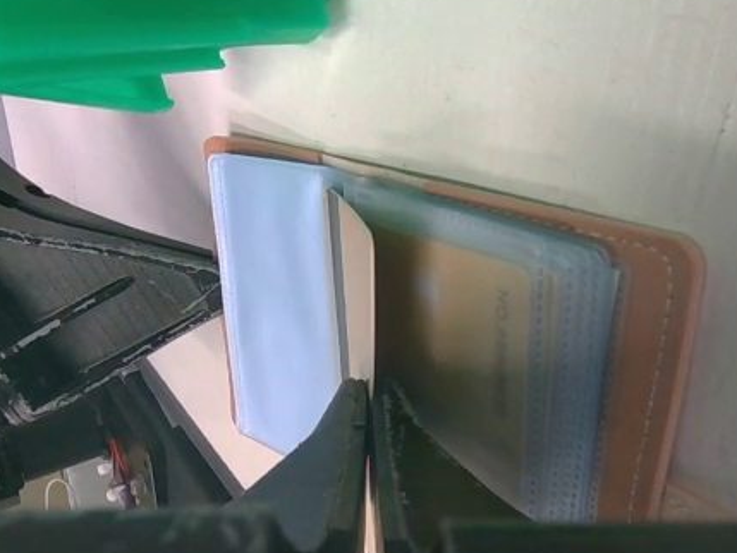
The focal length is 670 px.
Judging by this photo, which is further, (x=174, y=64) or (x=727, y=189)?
(x=174, y=64)

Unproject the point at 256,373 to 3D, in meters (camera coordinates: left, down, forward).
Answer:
(0.035, 0.030, 0.213)

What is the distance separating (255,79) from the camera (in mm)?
203

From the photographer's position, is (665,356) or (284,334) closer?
(665,356)

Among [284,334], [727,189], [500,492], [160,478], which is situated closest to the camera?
[727,189]

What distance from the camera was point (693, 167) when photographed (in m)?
0.099

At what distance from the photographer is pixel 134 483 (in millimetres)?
421

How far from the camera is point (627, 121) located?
106 millimetres

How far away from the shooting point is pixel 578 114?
113 mm

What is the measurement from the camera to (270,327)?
7.95 inches

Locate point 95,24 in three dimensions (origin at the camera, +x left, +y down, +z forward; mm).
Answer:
(47, -43, 118)

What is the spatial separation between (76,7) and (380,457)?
9.0cm

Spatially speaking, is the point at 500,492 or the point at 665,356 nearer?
the point at 665,356

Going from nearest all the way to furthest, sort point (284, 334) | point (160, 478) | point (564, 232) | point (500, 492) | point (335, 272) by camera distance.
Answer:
1. point (564, 232)
2. point (500, 492)
3. point (335, 272)
4. point (284, 334)
5. point (160, 478)

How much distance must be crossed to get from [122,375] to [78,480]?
14.6 centimetres

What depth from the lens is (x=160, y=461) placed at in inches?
14.85

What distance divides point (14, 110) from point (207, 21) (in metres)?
0.456

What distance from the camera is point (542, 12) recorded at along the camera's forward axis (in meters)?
0.113

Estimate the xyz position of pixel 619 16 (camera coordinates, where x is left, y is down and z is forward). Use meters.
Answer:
(-0.038, -0.039, 0.102)

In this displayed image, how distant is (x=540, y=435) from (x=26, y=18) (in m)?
0.117

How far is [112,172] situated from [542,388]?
0.284 meters

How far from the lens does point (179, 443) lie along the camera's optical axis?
1.180ft

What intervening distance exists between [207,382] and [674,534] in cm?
28.7
